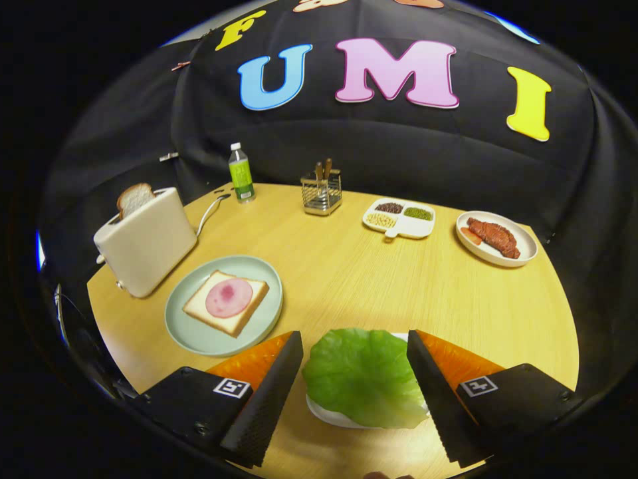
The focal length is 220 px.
[request] Where in the image do you see a pale green plate, and how far from the camera (in cm)?
[reply] (194,332), 25.4 cm
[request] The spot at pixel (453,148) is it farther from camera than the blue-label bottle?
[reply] no blue-label bottle visible
[request] From where this photo was taken, how far away is the spot at pixel (377,298)? I need it in cm. Just the number.
[reply] 29.2
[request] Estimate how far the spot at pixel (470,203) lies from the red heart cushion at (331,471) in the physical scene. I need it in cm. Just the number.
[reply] can't see any red heart cushion
[request] From where the camera is, is the round pink ham slice the more distant one compared to the spot at pixel (315,353)?
[reply] yes
[request] How far away from the viewer does the spot at pixel (218,240) sit? I need it in cm. Just the number.
[reply] 48.5
